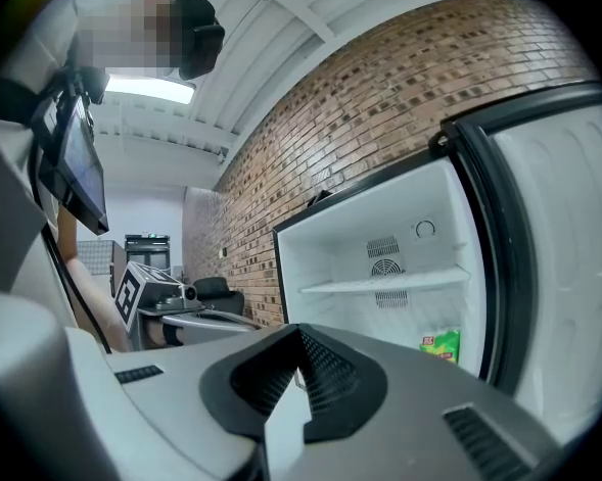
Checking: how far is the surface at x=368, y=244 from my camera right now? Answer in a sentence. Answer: The surface at x=368, y=244 sits about 17.0 inches away.
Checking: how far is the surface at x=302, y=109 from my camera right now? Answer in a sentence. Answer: The surface at x=302, y=109 sits about 32.5 inches away.
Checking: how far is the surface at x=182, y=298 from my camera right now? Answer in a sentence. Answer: The surface at x=182, y=298 sits about 6.3 inches away.
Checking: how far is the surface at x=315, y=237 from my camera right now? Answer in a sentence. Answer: The surface at x=315, y=237 sits about 16.7 inches away.
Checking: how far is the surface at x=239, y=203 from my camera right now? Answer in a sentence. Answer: The surface at x=239, y=203 sits about 53.7 inches away.
